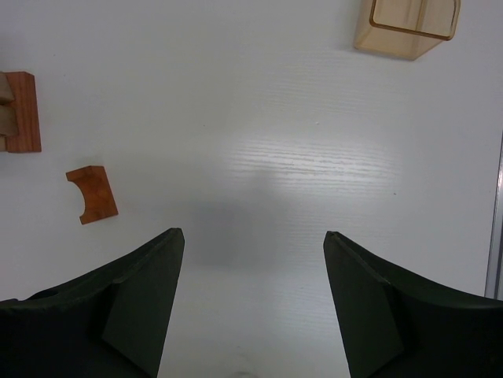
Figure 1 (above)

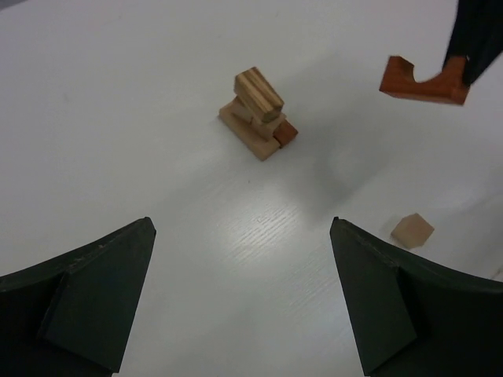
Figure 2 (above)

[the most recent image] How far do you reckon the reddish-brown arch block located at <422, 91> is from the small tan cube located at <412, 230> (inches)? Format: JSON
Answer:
{"answer_in": 7.6}
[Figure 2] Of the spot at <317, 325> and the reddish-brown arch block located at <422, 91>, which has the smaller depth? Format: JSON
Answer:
{"answer": "reddish-brown arch block located at <422, 91>"}
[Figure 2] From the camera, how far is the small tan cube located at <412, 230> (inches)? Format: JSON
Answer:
{"answer_in": 14.5}
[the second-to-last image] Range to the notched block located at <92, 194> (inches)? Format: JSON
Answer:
{"answer_in": 13.8}
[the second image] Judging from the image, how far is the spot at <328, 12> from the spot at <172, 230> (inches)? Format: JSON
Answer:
{"answer_in": 16.9}
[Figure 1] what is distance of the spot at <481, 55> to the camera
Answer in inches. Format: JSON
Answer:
{"answer_in": 13.6}
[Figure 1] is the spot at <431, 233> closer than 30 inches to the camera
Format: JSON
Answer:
{"answer": true}
